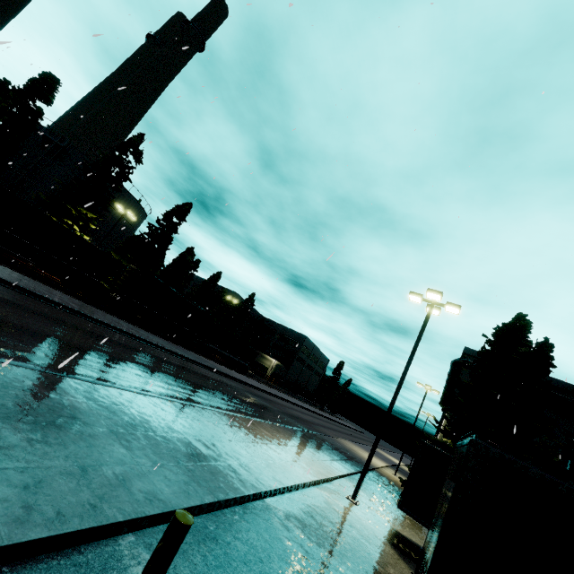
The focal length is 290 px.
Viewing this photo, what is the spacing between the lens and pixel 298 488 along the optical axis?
9961 mm

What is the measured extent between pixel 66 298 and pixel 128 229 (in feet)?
80.6

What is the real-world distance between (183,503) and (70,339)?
34.0 ft

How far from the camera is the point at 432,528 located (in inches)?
197

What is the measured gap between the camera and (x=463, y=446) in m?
4.83

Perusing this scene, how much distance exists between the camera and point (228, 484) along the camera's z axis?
693cm

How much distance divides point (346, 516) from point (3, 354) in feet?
38.2

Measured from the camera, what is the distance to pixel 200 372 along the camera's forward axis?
2409cm

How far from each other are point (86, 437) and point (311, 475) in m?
9.23

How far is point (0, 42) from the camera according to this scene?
9.07 feet

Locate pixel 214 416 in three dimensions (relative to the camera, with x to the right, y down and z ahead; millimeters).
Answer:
(-3062, 5496, 12172)

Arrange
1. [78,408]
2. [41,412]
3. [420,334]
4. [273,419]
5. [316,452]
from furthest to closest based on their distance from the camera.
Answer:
[273,419] > [316,452] > [420,334] > [78,408] > [41,412]

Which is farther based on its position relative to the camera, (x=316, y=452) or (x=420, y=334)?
(x=316, y=452)

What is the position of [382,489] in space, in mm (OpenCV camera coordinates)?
(6183, 13092, 18578)

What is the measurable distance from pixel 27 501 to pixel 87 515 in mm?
734

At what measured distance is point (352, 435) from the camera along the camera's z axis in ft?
185

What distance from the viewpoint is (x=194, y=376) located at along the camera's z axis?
2069 centimetres

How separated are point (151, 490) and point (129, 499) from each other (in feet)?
1.88

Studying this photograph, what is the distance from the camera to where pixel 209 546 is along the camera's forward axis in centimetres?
484

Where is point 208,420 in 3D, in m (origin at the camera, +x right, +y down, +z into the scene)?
(-3.05, 5.18, 11.16)

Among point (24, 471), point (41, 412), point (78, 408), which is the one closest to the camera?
point (24, 471)

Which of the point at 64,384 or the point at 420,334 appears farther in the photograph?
the point at 420,334

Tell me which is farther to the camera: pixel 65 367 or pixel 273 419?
pixel 273 419
